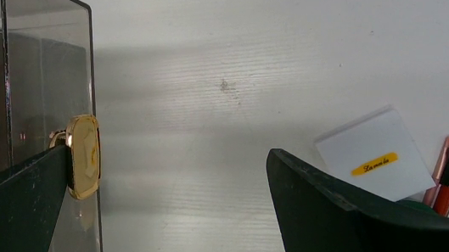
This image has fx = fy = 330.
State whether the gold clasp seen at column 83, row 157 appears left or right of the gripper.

Left

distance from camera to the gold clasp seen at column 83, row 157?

15.2 cm

